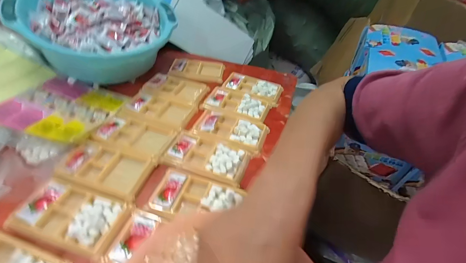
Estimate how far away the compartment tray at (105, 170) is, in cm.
39.5
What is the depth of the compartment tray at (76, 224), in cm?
33.5
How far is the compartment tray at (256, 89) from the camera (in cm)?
59.4
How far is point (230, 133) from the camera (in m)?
0.47
